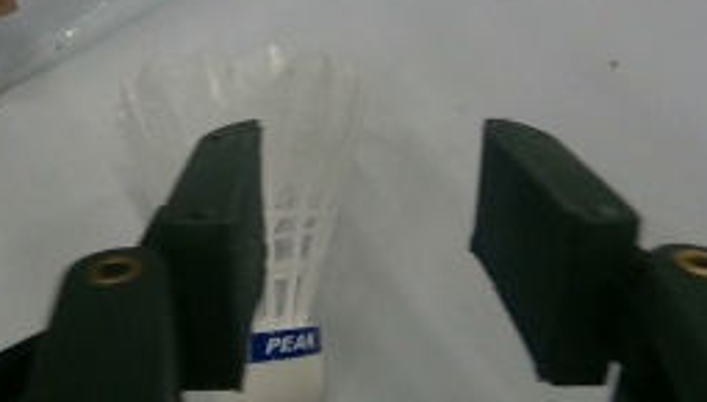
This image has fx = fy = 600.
- Q: distance between the point at [456, 278] and the point at [608, 87]?
(A) 0.07 metres (B) 0.04 metres
- A
- Camera distance of the point at [237, 31]?
(A) 0.11 metres (B) 0.06 metres (C) 0.03 metres (D) 0.20 metres
- D
- For this image, is the camera closer to the point at [591, 286] or not, when compared with the point at [608, 87]?
(A) No (B) Yes
- B
- Which of the point at [456, 278] and the point at [20, 372] is at the front, depth-wise?
(A) the point at [456, 278] (B) the point at [20, 372]
- B
- Work out how far the point at [406, 73] is from the camera's viewpoint.
(A) 0.57 metres (B) 0.19 metres (C) 0.33 metres
- B
